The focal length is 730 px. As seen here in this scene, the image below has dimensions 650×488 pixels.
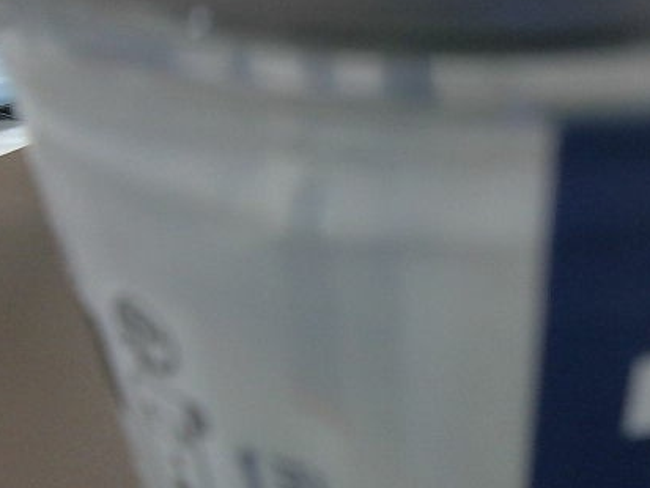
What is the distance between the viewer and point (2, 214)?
45.0 cm

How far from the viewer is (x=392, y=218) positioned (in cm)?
11.3

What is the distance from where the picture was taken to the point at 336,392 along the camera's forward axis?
116 mm

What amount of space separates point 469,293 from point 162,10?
8.6 cm

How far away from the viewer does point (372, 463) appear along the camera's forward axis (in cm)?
11.6

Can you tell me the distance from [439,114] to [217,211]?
4.1cm

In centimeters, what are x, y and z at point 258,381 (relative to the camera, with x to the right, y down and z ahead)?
(-1.1, 2.3, 12.3)

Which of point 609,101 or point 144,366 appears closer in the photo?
point 609,101

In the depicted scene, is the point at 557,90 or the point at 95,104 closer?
the point at 557,90

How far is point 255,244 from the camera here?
0.12m

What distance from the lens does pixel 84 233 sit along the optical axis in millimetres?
167

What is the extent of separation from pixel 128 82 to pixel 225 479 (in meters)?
0.08

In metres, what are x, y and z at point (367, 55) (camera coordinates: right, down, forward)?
(0.008, -0.034, 0.129)

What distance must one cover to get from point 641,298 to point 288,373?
0.06m

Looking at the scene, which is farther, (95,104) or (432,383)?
(95,104)

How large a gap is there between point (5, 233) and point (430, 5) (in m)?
0.36

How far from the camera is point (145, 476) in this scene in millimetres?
262

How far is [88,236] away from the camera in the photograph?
6.50 inches

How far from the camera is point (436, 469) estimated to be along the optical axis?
115 millimetres

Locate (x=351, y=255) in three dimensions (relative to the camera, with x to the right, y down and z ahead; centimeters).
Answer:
(0.4, 0.2, 11.3)

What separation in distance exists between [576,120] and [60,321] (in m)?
0.29
